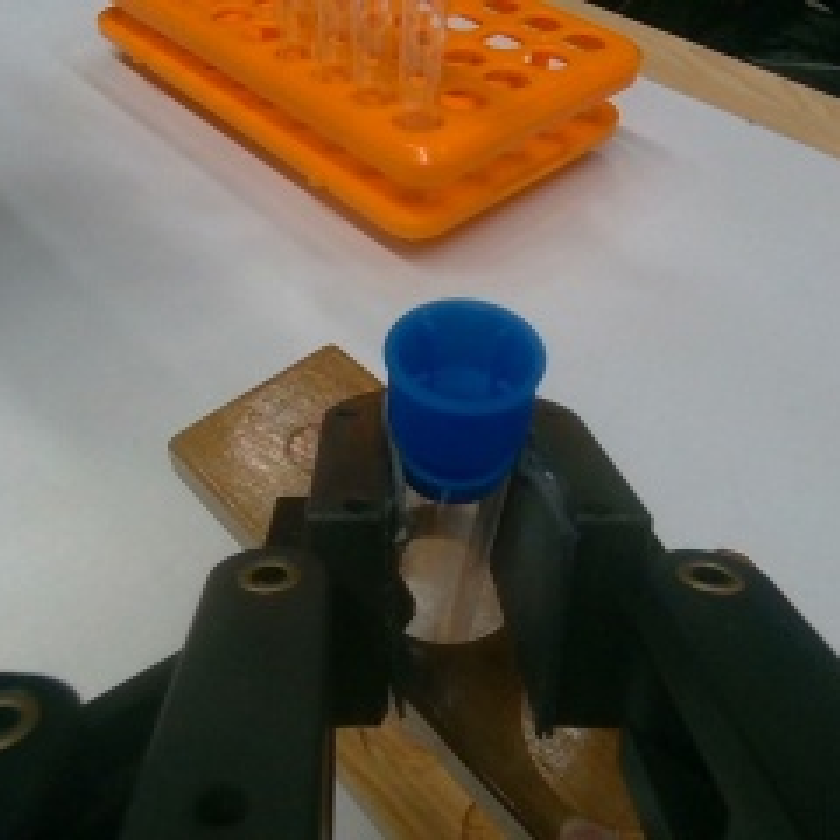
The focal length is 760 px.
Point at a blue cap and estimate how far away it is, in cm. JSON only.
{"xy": [467, 355], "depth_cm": 7.9}
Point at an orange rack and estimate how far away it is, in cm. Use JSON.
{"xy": [537, 68], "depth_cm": 29.5}
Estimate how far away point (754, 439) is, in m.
0.231
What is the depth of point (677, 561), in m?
0.072
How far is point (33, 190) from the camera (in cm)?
31.5
